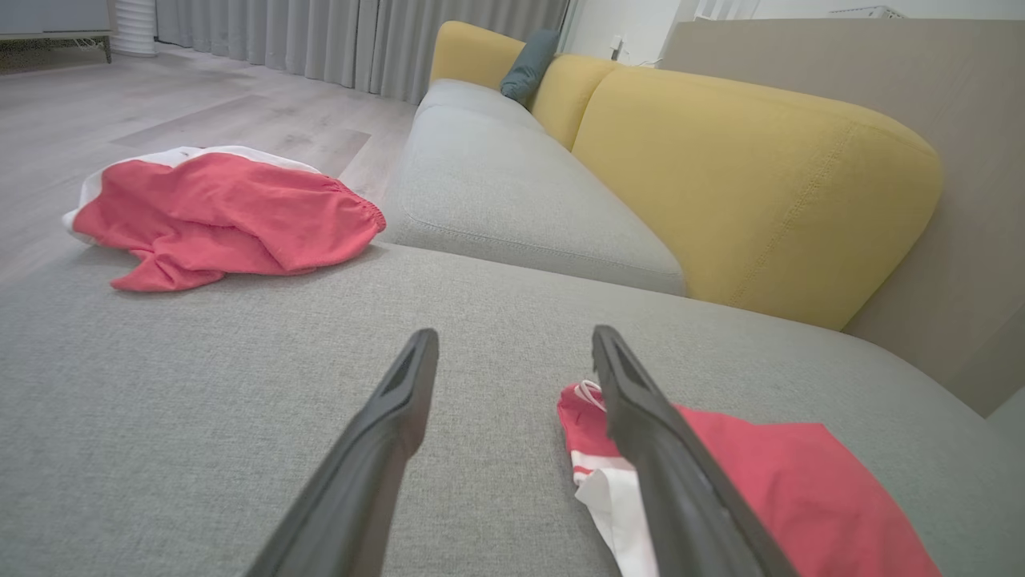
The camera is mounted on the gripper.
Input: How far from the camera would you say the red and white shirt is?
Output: 8.2 in
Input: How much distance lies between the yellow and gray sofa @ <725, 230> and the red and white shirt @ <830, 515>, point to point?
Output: 23.9 in
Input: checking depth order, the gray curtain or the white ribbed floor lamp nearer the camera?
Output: The white ribbed floor lamp
